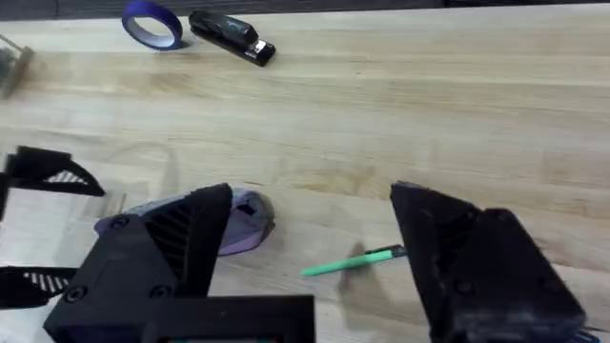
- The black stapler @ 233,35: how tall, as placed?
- ~5.9 centimeters
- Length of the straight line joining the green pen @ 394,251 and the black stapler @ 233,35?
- ~40.5 centimeters
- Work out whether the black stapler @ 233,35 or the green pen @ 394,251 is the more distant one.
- the black stapler
